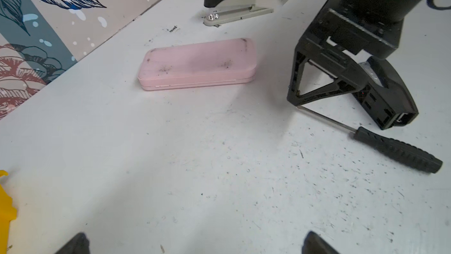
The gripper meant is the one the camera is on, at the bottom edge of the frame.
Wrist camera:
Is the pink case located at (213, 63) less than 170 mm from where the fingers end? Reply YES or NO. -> NO
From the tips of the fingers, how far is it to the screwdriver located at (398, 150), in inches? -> About 10.3 in straight-line.
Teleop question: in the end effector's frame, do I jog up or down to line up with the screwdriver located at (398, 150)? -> It's down in the gripper's frame.
